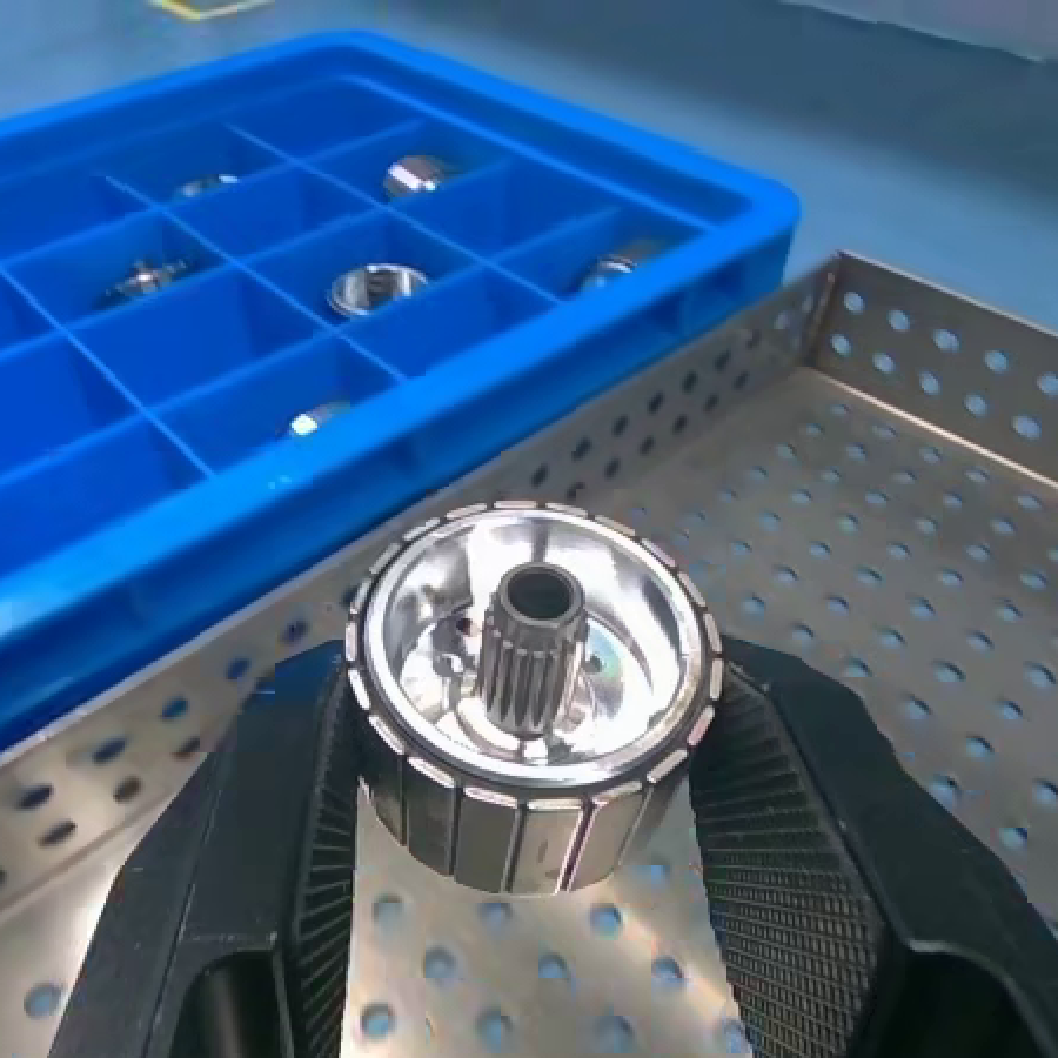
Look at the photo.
1. Which direction, left or right, would you tug the blue tray @ [36, 483] to get it nearer the middle of the image?
Options: right | left
right
2. Which side edge of the image, left or right, would the blue tray @ [36, 483] reach if pushed sideways along the longest route out?
Options: right | left
right
